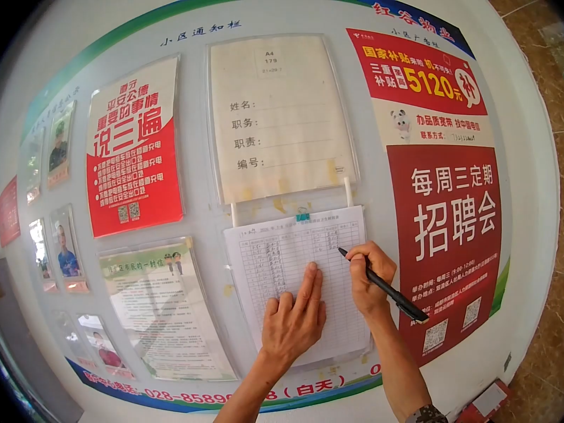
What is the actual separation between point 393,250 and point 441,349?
1.188ft

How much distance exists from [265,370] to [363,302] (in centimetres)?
18.6

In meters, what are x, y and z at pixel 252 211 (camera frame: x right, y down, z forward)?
(-0.044, -0.001, 0.318)

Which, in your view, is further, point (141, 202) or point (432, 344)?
point (432, 344)

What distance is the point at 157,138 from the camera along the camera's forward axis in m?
0.289

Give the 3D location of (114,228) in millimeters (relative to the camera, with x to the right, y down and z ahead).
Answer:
(-290, 26, 288)

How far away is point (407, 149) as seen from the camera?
331 millimetres

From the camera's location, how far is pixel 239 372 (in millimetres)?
321

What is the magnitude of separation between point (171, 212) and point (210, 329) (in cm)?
20.3

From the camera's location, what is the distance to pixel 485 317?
0.368 m

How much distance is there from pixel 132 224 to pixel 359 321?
424 mm

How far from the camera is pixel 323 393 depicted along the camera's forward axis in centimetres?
34.2

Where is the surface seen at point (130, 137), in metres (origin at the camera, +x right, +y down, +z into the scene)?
(-0.257, -0.126, 0.282)

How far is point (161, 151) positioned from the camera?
11.50 inches

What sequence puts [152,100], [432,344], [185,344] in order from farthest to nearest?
[432,344], [185,344], [152,100]

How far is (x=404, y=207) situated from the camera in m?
0.335

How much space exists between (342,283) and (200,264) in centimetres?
22.8

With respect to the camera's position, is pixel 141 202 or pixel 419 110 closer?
pixel 141 202

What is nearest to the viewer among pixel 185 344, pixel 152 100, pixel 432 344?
pixel 152 100

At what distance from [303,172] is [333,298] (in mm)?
207

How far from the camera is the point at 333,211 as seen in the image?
1.058 feet

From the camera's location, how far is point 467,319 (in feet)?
1.182

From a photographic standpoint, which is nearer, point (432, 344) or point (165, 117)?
point (165, 117)
